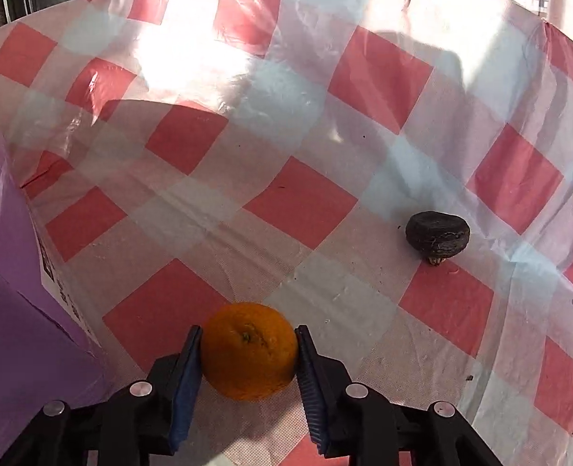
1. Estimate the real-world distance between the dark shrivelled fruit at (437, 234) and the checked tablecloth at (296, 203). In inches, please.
Close to 3.6 in.
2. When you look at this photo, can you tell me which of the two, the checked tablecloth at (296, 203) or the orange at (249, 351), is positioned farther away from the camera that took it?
The checked tablecloth is further.
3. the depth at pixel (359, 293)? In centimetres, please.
Roughly 15.0 cm.
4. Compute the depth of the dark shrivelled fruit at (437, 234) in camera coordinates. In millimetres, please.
About 155 mm.
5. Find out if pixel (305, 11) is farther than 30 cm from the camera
no
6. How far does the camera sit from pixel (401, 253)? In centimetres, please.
It's about 17.1 cm away.
